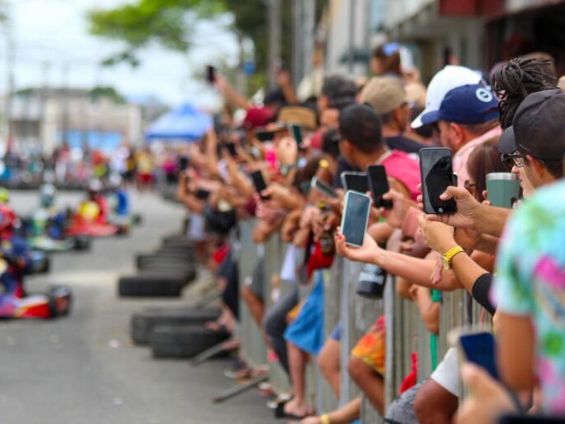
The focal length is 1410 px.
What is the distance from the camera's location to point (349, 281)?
27.6 ft

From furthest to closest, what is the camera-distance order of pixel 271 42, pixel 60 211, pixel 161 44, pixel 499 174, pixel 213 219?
pixel 161 44
pixel 271 42
pixel 60 211
pixel 213 219
pixel 499 174

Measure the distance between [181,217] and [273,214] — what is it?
3280cm

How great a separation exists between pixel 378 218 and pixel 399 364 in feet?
3.17

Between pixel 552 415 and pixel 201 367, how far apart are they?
33.9 ft

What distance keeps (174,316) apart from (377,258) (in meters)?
8.90

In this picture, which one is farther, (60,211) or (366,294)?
(60,211)

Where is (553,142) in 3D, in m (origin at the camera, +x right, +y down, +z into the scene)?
(0.79, -0.20, 4.11)

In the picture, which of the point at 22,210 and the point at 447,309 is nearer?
the point at 447,309

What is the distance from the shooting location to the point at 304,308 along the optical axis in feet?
31.7

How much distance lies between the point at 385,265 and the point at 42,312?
11.2 meters

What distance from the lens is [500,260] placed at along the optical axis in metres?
3.00

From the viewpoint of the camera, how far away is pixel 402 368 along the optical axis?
7.25 metres

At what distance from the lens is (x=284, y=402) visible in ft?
33.6

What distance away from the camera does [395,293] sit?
290 inches

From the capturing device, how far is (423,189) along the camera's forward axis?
5.07 m

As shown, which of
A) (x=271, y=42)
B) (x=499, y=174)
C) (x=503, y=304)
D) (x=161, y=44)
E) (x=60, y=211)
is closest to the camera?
(x=503, y=304)

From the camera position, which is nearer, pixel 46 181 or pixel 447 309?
pixel 447 309

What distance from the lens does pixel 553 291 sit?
2.81 meters

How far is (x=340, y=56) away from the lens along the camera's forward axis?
33.4 m

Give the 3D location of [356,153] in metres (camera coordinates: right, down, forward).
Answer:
(0.43, -0.34, 8.24)

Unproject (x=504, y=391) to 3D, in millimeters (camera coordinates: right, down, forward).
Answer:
(476, 384, 3025)

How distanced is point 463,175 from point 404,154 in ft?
5.29
